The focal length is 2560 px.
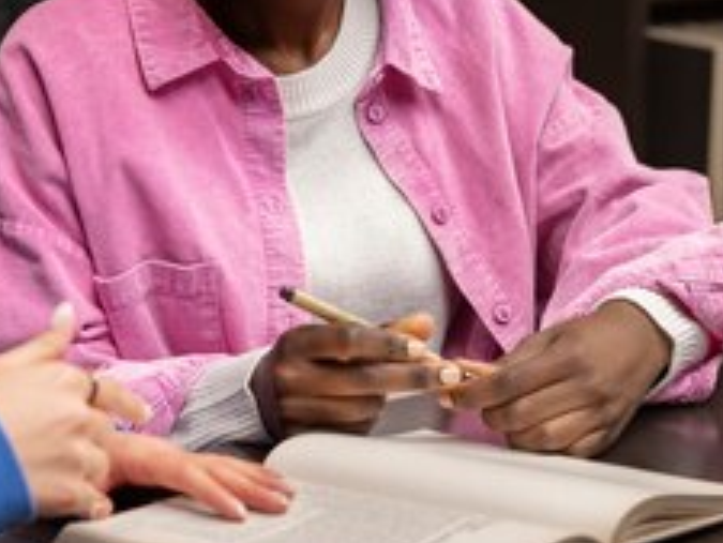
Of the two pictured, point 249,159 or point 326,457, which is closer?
point 326,457

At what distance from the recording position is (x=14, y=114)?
180 centimetres

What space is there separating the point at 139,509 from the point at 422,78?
570 mm

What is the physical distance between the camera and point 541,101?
1.97 m

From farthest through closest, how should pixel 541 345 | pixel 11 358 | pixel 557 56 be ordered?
pixel 557 56 → pixel 541 345 → pixel 11 358

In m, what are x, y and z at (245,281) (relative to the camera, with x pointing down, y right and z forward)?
(0.01, -0.08, 1.82)

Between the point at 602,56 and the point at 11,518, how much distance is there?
270cm

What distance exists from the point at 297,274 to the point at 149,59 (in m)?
0.19

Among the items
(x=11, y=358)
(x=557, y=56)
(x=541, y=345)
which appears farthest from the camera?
(x=557, y=56)

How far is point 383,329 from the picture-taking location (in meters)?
1.59

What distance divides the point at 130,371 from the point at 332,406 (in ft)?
0.55

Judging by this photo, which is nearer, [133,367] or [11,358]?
[11,358]

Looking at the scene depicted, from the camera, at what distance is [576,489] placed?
1442mm

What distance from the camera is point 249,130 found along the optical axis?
73.5 inches

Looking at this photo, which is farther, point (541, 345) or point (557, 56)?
point (557, 56)

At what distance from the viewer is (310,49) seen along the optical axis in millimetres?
1922

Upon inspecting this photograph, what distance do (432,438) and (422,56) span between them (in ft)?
1.36

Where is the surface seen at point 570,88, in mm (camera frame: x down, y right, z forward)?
(-143, 163, 2003)

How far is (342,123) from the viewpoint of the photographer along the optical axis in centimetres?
191

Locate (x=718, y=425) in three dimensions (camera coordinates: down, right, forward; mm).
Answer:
(102, 237, 1727)

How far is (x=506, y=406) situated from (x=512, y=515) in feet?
0.68

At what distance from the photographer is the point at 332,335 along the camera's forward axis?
63.2 inches

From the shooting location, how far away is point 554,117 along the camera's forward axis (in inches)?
78.1
